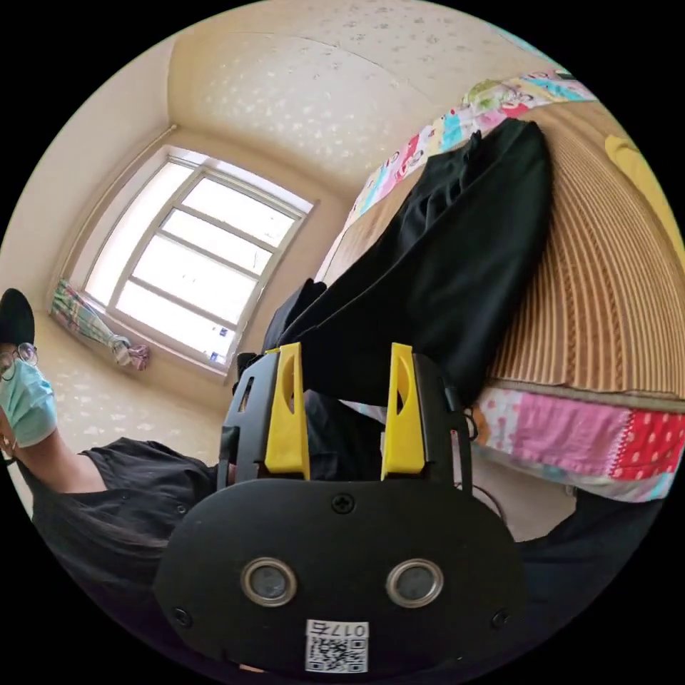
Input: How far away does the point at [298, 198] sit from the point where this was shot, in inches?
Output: 59.5
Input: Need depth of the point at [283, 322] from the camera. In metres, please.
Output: 0.786
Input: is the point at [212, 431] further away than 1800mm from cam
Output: No.
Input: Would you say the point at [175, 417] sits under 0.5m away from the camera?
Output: No.
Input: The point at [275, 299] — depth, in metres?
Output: 1.568
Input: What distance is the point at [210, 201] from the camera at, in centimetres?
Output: 134.6
